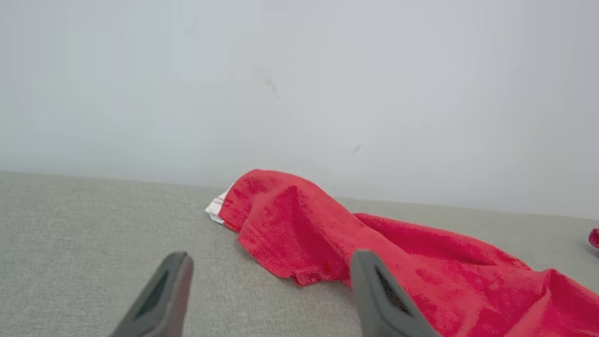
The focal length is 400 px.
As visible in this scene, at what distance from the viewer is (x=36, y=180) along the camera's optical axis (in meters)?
0.36

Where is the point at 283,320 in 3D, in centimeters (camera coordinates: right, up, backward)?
(-1.1, -10.0, -25.4)

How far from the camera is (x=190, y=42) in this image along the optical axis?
0.48 metres

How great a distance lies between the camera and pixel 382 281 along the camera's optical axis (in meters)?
0.09

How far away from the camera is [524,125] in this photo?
2.206ft

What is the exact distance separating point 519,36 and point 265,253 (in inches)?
19.90

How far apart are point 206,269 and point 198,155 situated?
0.980 ft

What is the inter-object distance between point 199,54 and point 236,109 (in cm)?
8.5

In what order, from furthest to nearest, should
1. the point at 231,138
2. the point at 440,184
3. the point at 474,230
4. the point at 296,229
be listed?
the point at 440,184 > the point at 231,138 > the point at 474,230 > the point at 296,229

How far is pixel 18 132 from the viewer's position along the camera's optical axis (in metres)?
0.48

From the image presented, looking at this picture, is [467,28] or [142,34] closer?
[142,34]

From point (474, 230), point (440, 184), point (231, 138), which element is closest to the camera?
point (474, 230)

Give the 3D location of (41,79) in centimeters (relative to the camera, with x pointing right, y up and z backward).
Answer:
(-31.1, 10.8, -45.7)

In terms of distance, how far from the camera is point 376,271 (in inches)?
3.60

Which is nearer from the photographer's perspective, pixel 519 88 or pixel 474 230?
pixel 474 230

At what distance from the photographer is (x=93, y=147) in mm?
511

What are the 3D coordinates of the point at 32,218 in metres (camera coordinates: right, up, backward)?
(-0.217, -0.040, -0.299)

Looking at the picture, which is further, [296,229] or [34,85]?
[34,85]

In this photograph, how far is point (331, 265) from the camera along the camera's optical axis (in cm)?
29.0

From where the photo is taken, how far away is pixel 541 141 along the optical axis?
2.295 ft

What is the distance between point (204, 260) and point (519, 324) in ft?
0.71

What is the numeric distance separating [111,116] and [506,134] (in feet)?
1.96
